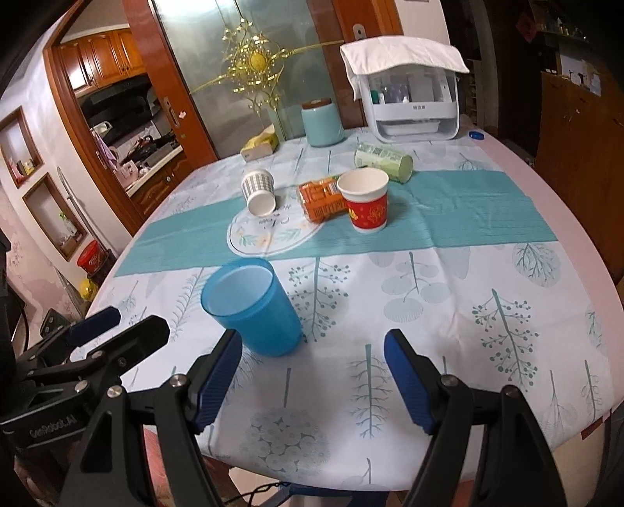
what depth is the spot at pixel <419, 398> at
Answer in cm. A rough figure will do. It's 7 cm away.
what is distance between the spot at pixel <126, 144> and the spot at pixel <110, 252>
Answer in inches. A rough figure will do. Roughly 45 in in a straight line.
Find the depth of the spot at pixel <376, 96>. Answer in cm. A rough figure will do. I'd estimate 45 cm.
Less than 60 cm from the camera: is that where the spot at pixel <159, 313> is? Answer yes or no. yes
